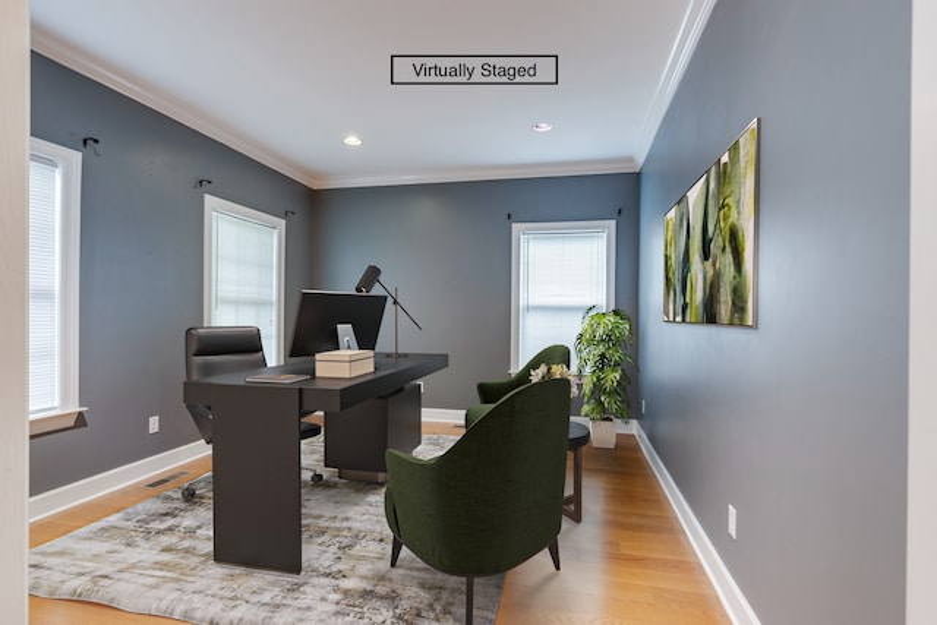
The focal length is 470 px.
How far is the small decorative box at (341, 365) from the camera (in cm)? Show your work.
Opposite edges: (314, 363), (375, 363)
Actual span ≈ 29.0 cm
Span in the image = 375 − 314 = 61 px
Depth = focal length × actual span / span in the image = 470 × 29.0 / 61 = 223.4 cm
